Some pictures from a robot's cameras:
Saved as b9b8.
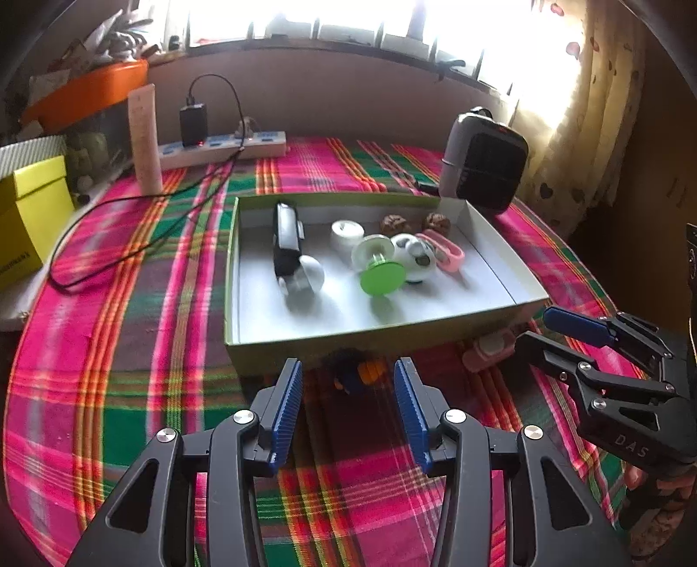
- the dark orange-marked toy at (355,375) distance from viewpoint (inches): 5.3
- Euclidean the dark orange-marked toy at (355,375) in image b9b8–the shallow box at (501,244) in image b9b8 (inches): 7.6
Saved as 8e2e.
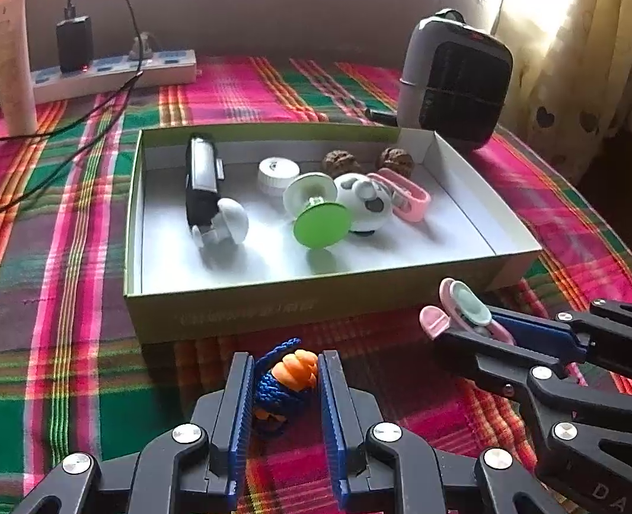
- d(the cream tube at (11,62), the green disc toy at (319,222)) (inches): 12.2
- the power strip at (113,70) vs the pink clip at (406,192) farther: power strip
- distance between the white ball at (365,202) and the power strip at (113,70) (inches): 13.2
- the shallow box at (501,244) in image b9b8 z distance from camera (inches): 8.9
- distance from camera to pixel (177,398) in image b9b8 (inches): 4.9
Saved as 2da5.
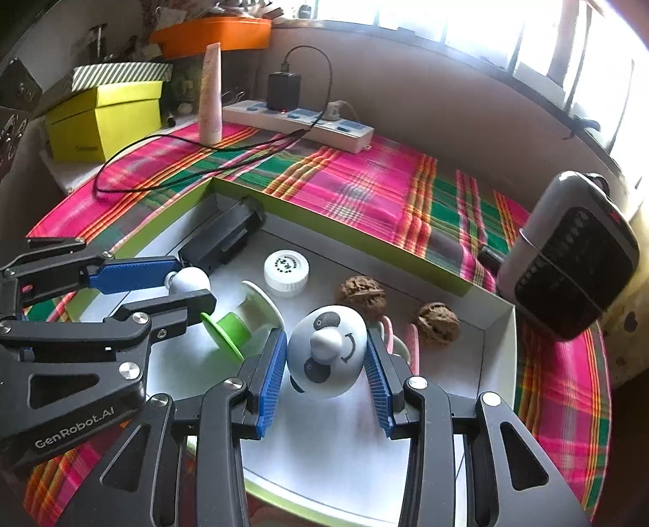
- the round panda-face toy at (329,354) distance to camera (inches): 4.0
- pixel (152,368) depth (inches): 4.2
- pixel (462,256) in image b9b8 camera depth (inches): 8.7
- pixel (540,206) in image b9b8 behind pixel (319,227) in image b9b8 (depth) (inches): 15.5
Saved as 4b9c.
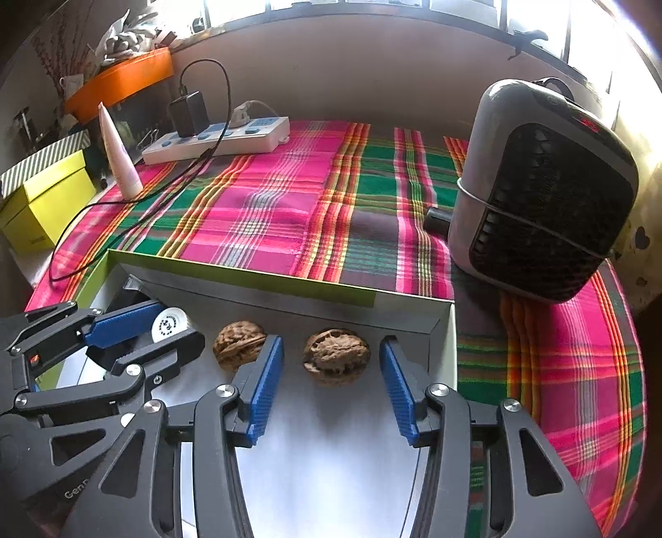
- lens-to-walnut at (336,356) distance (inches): 4.1
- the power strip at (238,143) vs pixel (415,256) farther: power strip at (238,143)
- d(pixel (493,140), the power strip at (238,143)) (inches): 11.2
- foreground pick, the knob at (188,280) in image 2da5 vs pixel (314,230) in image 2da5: knob at (188,280) in image 2da5
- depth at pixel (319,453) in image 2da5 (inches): 3.8
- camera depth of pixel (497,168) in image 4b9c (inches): 3.7
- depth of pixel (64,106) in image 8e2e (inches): 12.2
